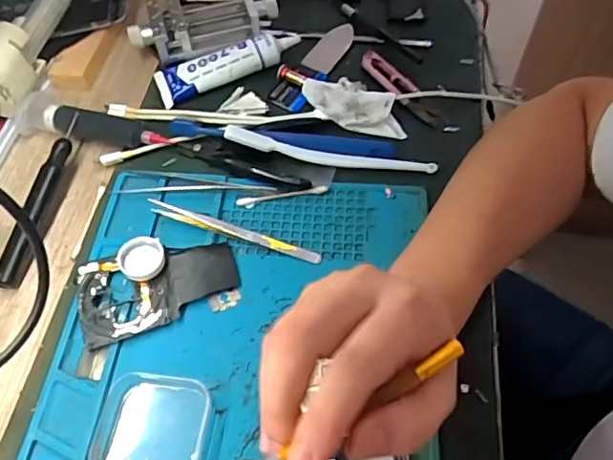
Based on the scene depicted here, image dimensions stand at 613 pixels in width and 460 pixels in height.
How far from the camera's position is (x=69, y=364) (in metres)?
0.352

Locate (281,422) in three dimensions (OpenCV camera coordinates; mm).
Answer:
(-10, 75, 209)

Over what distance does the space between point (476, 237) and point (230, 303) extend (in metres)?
0.170

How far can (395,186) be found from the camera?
420 millimetres

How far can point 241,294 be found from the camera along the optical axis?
37.6 centimetres

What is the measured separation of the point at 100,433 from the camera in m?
0.325

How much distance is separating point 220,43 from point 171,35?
45mm

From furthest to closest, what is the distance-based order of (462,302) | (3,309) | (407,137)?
1. (407,137)
2. (3,309)
3. (462,302)

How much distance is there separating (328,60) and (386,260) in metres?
0.215

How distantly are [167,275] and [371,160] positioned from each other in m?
0.181

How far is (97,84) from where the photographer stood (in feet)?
1.654

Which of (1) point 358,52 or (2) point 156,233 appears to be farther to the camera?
(1) point 358,52

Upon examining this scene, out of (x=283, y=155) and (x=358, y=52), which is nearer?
(x=283, y=155)

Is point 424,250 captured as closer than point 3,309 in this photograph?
Yes

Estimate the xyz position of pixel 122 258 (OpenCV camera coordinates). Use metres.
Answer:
(-0.131, 0.020, 0.383)

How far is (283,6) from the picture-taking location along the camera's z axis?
1.758 ft

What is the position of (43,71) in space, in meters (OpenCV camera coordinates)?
(-0.239, -0.145, 0.487)

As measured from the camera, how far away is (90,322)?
36.1 cm

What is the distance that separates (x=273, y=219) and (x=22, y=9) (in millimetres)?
385

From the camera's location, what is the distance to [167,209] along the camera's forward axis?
0.408m

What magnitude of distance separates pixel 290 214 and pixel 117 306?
141mm

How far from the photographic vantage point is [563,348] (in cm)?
58.3

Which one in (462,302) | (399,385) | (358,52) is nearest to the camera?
(399,385)
